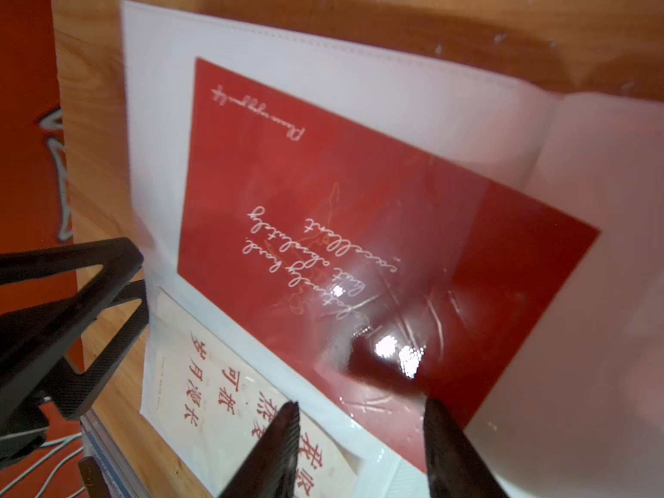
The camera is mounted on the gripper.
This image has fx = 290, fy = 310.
Estimate depth: the red card. (in mm) Number only.
Answer:
100
Length of the red card, in mm? Number only.
Answer:
155
